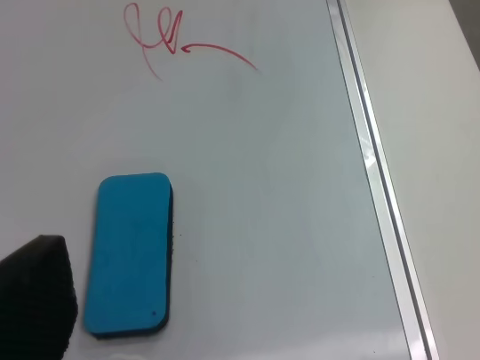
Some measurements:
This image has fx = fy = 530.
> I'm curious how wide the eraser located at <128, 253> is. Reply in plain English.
The real width of the eraser located at <128, 253> is roughly 0.056 m.
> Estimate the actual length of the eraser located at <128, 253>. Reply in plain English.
Based on the photo, the length of the eraser located at <128, 253> is estimated at 0.126 m.
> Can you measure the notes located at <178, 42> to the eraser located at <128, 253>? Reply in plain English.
The distance of the notes located at <178, 42> from the eraser located at <128, 253> is about 0.229 m.
